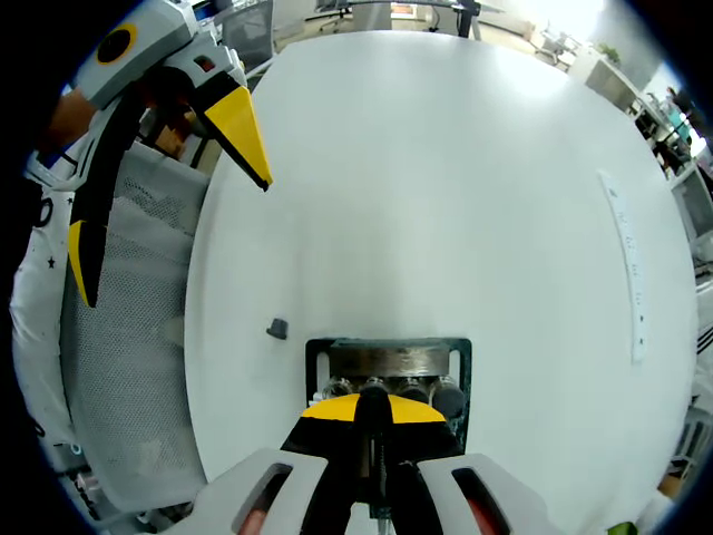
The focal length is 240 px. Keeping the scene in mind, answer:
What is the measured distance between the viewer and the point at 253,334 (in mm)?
198

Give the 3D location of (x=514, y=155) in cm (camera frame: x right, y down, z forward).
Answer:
(17.8, -15.6, 21.6)

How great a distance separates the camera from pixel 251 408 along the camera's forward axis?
18.4 cm

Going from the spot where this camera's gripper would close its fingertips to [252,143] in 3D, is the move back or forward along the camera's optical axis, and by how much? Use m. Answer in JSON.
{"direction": "back", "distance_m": 0.056}

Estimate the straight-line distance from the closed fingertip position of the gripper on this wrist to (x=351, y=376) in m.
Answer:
0.023

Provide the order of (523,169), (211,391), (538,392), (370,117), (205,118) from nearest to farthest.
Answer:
(205,118) → (538,392) → (211,391) → (523,169) → (370,117)

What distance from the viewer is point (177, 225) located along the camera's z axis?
22.2 cm

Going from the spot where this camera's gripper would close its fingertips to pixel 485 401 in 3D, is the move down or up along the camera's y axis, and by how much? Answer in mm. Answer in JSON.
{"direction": "down", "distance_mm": 42}

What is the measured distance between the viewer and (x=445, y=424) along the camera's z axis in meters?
0.074

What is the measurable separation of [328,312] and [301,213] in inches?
3.95

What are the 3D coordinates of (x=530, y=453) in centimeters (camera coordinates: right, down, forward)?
(16.9, 17.5, 15.3)

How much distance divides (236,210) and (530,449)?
410 mm

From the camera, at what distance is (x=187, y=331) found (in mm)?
204

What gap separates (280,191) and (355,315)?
0.503ft

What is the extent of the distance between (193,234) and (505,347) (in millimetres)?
373

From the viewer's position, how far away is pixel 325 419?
0.077 m

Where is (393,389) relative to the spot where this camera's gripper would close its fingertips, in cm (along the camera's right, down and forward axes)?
(1.2, 0.4, 1.1)

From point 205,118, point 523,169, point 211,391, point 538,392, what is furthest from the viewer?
point 523,169

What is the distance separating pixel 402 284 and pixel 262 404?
17.0 centimetres

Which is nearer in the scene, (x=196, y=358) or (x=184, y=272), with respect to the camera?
(x=196, y=358)

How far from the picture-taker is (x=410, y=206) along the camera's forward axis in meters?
0.210

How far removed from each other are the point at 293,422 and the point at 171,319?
193 mm

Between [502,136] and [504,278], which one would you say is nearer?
[504,278]

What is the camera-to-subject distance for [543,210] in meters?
0.201

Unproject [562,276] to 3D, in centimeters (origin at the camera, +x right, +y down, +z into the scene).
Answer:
(20.3, -0.7, 18.6)

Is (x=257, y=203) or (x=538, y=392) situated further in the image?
(x=257, y=203)

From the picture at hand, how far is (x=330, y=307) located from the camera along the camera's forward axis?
0.198 m
